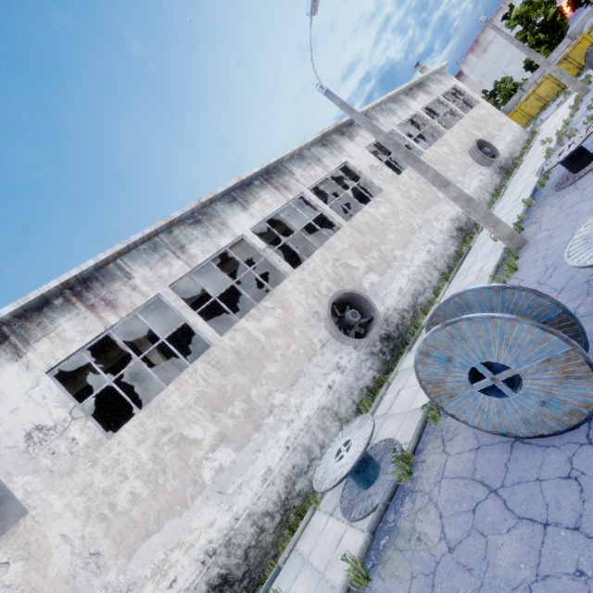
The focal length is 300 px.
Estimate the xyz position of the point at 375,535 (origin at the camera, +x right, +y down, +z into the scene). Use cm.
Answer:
(145, 435, 541)

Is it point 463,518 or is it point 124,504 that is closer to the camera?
point 463,518

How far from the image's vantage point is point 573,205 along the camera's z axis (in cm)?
885

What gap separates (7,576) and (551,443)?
35.4ft

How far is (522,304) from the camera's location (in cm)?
420

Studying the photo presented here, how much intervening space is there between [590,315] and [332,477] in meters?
5.73

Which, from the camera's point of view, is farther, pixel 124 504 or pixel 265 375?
pixel 265 375

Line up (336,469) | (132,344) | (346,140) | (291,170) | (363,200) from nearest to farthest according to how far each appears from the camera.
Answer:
(336,469) → (132,344) → (291,170) → (346,140) → (363,200)

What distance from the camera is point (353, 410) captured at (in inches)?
403

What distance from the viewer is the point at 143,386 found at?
23.2 m

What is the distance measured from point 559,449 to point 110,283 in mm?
11520

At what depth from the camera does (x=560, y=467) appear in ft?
11.9

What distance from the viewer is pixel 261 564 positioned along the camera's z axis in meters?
7.72

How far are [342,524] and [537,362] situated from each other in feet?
17.8

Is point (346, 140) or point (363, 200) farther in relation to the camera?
point (363, 200)

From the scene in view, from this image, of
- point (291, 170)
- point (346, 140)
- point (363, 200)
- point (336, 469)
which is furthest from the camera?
point (363, 200)

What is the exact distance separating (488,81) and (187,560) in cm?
8900

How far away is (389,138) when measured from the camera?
1023cm

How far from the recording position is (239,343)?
33.3 feet

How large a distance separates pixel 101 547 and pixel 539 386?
380 inches

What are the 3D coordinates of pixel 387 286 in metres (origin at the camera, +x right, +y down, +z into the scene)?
(4.06, -0.43, 13.18)

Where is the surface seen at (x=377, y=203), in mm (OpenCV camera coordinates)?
(4253, -4885, 15555)

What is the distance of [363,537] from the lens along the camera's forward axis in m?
5.39
